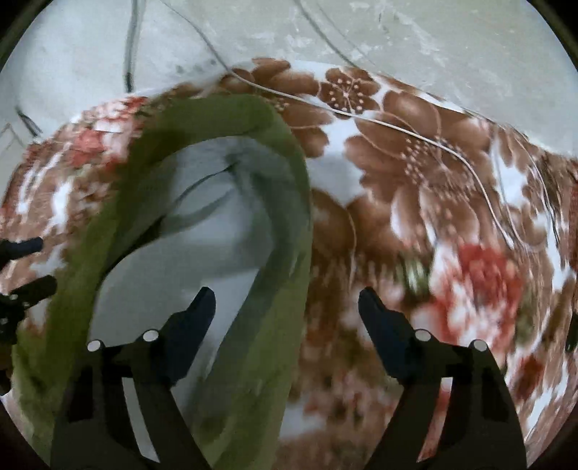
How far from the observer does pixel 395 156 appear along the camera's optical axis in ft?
0.703

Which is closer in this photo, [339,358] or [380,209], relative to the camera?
[339,358]

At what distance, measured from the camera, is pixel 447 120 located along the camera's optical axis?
19.9 centimetres

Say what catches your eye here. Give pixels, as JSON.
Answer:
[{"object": "thin white cord", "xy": [414, 135]}]

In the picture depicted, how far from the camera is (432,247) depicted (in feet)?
0.626

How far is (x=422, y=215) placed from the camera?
0.648 feet

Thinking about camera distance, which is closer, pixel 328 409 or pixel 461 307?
pixel 328 409

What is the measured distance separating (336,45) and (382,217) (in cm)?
24.1

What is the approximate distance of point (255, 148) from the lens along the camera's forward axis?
0.165 meters

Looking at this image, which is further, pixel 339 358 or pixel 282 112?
pixel 282 112

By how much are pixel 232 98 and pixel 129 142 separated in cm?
24.1

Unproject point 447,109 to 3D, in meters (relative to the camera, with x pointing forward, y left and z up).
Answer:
(0.195, -0.200, 0.160)

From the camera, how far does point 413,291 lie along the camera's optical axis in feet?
0.608

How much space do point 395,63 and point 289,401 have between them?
1.338ft

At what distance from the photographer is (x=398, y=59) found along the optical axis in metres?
0.206

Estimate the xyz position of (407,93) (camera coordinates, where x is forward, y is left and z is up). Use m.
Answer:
(0.210, -0.149, 0.178)

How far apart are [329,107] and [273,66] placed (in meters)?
0.107

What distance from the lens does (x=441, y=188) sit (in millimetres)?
201
